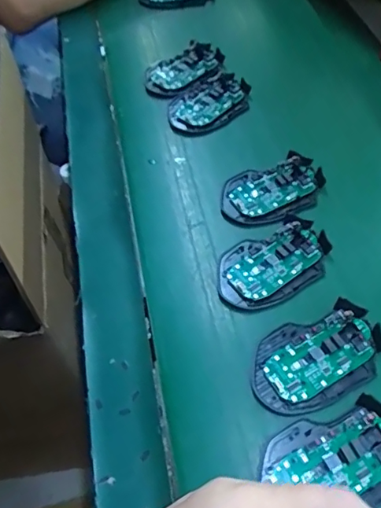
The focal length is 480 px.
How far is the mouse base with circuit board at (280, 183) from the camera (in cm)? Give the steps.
Edges: (222, 213), (321, 168)
Actual size: about 11.4 cm
Size in the image = sqrt((321 - 222)^2 + (213 - 168)^2) = 109 px
Distance = focal length * actual size / size in the image = 480 * 11.4 / 109 = 50.2 cm
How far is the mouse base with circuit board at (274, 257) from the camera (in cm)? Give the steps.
Edges: (218, 294), (326, 235)
Actual size: about 11.4 cm
Size in the image = sqrt((326 - 218)^2 + (294 - 235)^2) = 123 px
Distance = focal length * actual size / size in the image = 480 * 11.4 / 123 = 44.5 cm
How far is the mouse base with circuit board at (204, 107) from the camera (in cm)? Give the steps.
Edges: (169, 125), (250, 86)
Actual size: about 11.0 cm
Size in the image = sqrt((250 - 169)^2 + (125 - 86)^2) = 90 px
Distance = focal length * actual size / size in the image = 480 * 11.0 / 90 = 58.7 cm
